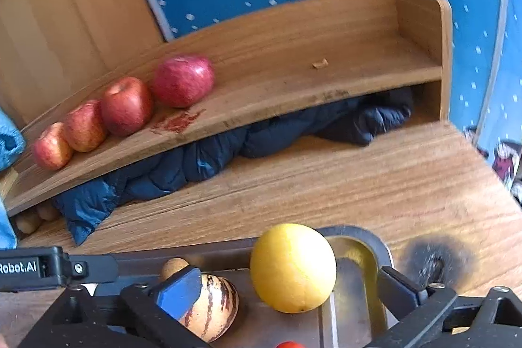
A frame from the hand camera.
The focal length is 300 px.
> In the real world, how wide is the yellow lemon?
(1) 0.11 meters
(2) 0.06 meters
(2) 0.06 meters
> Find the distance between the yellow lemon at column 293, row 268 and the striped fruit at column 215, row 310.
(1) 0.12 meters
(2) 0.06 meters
(2) 0.06 meters
